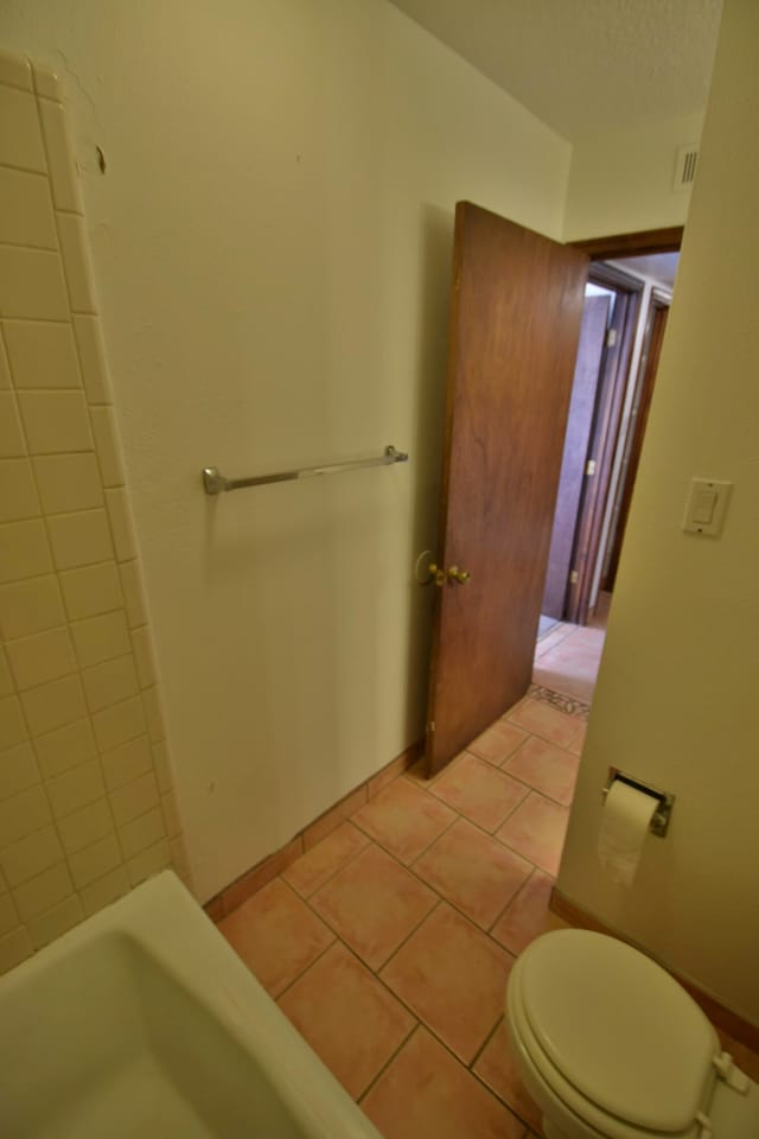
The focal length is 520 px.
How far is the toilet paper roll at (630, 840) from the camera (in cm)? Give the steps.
Edges: (635, 788), (611, 879)
True size ≈ 21.6 cm
Apparent size = √((635 - 611)² + (879 - 788)²) = 94 px
Distance from the camera = focal length · true size / apparent size = 520 · 21.6 / 94 = 119.5 cm
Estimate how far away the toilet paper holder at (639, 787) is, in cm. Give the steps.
Edges: (605, 786), (671, 818)
True size ≈ 17.2 cm
Apparent size = √((671 - 605)² + (818 - 786)²) = 73 px
Distance from the camera = focal length · true size / apparent size = 520 · 17.2 / 73 = 122.5 cm
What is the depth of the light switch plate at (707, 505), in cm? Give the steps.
Edges: (712, 479), (701, 537)
True size ≈ 11.3 cm
Apparent size = √((712 - 701)² + (537 - 479)²) = 59 px
Distance from the camera = focal length · true size / apparent size = 520 · 11.3 / 59 = 99.6 cm
